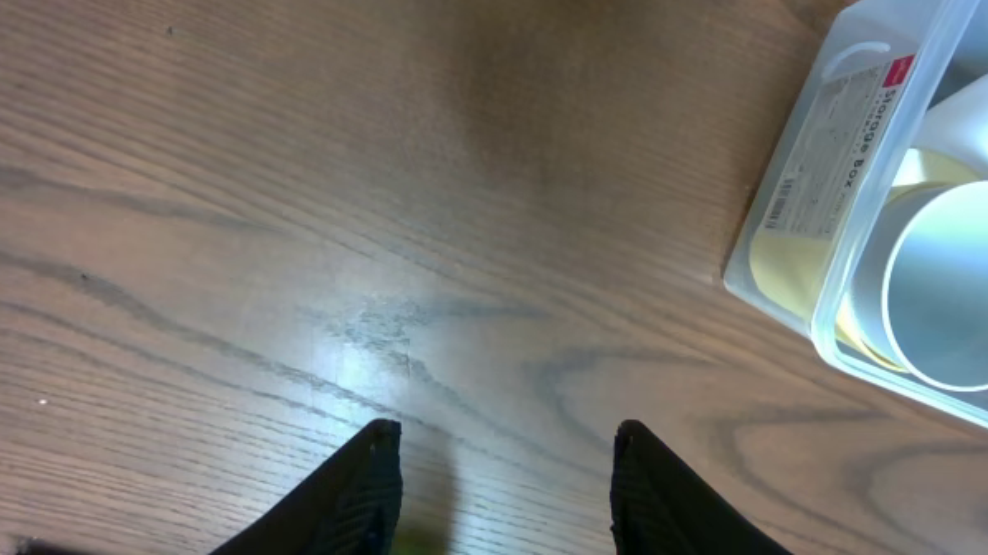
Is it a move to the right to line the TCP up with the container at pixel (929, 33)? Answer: Yep.
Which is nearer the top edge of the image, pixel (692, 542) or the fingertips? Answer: The fingertips are closer to the top edge than pixel (692, 542).
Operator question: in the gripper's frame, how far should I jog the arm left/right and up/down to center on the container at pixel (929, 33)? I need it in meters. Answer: The in-plane displacement from the gripper axis to the container at pixel (929, 33) amounts to 0.159 m to the right and 0.062 m up.
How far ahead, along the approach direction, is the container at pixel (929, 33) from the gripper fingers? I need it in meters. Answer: 0.141 m from the fingertips.
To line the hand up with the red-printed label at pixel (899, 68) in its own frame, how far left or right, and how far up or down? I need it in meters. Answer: Shift 0.156 m to the right and 0.049 m up.
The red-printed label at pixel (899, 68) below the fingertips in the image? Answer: Nope.
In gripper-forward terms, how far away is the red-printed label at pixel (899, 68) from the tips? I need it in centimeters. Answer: 14.7 cm along the approach axis.
